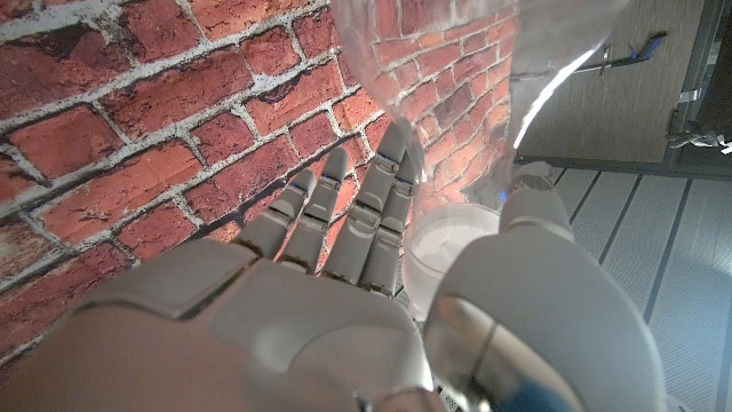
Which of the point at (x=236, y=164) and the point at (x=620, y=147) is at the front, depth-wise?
It's the point at (x=236, y=164).

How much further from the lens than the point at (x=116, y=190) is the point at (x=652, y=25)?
The point at (x=652, y=25) is farther by 0.91m.

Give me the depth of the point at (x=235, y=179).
The depth is 0.42m.

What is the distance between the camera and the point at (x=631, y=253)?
Around 1.27m.

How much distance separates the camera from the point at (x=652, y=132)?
1.47m from the camera.

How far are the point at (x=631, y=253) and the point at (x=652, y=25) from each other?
They're about 1.04m apart.

